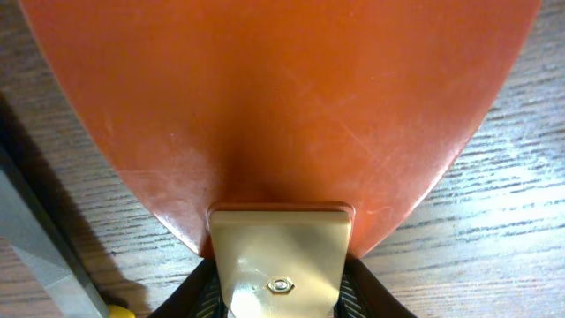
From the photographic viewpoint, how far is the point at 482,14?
5.6cm

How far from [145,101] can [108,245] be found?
0.195 ft

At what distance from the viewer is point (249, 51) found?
5.6 centimetres

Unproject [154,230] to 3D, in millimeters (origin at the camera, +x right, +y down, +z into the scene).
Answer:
(-41, 23, 91)

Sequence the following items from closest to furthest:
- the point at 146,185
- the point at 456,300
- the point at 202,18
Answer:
the point at 202,18, the point at 146,185, the point at 456,300

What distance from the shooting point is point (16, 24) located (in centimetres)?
6.1

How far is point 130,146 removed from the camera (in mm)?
70

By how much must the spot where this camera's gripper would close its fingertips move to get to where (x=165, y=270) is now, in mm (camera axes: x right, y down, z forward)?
(-41, 5, 5)

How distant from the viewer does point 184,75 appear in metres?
0.059

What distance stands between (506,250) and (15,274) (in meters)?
0.170

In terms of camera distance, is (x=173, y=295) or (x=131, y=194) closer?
(x=173, y=295)

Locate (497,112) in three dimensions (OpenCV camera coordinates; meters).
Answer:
(0.051, -0.011, 0.068)

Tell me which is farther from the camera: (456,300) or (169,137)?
(456,300)

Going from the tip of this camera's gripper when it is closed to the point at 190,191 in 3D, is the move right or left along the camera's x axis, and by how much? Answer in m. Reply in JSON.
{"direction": "left", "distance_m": 0.023}

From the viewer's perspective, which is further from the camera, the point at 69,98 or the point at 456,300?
the point at 456,300

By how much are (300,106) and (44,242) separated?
0.088 metres

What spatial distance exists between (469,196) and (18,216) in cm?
13.0

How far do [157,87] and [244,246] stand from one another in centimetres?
4.2

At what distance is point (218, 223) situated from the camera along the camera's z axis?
0.070 meters

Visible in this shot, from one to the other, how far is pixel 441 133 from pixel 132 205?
0.286ft

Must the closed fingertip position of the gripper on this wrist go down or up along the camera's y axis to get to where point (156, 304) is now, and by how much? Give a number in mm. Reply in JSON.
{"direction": "down", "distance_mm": 23}

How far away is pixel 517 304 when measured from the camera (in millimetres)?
105

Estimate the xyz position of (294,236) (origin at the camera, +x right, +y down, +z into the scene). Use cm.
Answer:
(0.3, 1.9, 7.0)

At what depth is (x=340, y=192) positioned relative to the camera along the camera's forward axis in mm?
71

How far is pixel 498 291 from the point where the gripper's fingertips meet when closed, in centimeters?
7.9

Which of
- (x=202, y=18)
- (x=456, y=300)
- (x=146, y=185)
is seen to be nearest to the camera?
(x=202, y=18)

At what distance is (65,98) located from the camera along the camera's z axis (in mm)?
69
